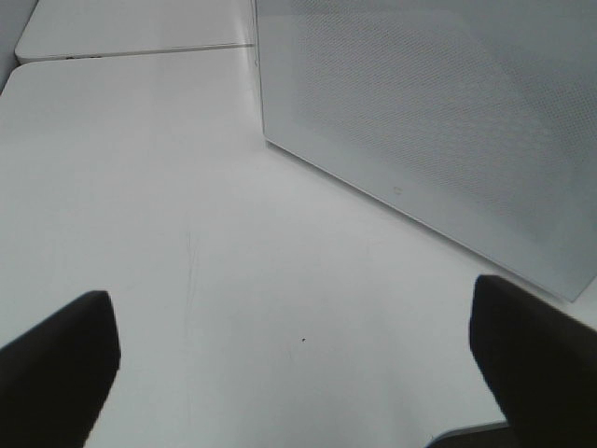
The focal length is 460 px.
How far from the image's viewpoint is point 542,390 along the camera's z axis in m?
0.093

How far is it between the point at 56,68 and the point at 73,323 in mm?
676

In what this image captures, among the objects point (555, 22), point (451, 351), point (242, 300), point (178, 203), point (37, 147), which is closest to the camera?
point (555, 22)

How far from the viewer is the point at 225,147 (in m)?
0.546

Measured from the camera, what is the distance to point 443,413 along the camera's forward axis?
1.124 feet

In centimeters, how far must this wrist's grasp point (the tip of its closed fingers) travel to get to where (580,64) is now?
21.5

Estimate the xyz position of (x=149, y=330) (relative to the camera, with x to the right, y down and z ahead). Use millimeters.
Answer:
(-124, 107, 389)

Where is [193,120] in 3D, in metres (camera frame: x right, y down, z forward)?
(-0.130, -0.104, 0.580)

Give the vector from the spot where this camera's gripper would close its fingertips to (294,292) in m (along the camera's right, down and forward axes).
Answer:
(-0.002, 0.048, 0.291)

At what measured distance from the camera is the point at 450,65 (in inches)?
11.29

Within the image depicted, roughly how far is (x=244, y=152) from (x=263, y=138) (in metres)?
0.032

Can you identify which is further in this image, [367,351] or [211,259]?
[211,259]

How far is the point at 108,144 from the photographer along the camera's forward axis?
0.552 meters

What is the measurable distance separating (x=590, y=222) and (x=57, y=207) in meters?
0.476

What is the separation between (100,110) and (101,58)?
0.130 metres

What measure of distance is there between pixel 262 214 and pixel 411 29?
9.53 inches

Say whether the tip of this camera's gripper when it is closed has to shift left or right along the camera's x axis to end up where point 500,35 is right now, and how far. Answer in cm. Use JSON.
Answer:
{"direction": "right", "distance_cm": 11.1}

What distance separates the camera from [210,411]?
34.5 cm

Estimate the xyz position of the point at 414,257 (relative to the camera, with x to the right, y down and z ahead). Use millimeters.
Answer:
(111, 51, 435)

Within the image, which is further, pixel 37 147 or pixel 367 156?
pixel 37 147

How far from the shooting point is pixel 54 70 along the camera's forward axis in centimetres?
66.3

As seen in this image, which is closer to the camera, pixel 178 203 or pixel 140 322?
pixel 140 322

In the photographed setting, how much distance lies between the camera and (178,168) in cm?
52.3

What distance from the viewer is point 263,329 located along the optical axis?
38.9 centimetres

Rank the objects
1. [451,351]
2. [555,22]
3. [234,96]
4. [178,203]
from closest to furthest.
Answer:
[555,22], [451,351], [178,203], [234,96]

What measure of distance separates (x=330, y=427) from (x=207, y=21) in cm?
64.4

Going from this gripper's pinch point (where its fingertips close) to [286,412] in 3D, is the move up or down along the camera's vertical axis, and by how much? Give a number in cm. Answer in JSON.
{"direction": "down", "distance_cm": 12.3}
